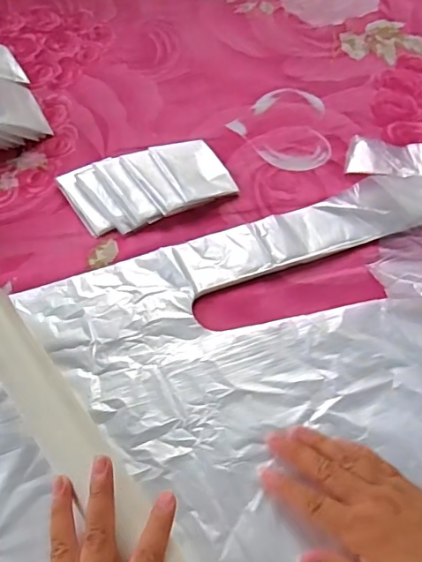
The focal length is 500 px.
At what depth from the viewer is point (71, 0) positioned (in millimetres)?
666

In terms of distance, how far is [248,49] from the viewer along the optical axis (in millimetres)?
631

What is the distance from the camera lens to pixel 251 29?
25.76 inches

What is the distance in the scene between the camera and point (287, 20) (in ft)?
2.21

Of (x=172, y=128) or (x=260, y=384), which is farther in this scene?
(x=172, y=128)

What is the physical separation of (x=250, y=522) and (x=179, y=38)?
1.849 ft

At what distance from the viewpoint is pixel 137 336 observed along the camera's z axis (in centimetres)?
41.4

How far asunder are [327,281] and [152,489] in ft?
0.77

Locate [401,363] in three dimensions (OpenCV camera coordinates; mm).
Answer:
(154, 67, 418)

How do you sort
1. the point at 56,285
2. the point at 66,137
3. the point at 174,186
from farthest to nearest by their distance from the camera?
1. the point at 66,137
2. the point at 174,186
3. the point at 56,285

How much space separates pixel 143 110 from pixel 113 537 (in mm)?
438

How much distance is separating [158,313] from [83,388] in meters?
0.09

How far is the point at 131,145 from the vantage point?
0.53 m

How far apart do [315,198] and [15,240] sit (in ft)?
0.97

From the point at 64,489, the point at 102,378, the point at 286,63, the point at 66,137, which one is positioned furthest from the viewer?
the point at 286,63

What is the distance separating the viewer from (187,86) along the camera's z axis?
0.59 metres

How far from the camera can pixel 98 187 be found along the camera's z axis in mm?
486

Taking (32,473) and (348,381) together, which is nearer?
(32,473)

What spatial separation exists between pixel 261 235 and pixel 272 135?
0.490 feet

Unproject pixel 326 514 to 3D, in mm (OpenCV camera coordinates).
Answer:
(74, 151, 330)

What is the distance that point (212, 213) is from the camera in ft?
1.62

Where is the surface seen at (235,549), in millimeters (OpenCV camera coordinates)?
(16, 179, 339)

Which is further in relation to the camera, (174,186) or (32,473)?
(174,186)
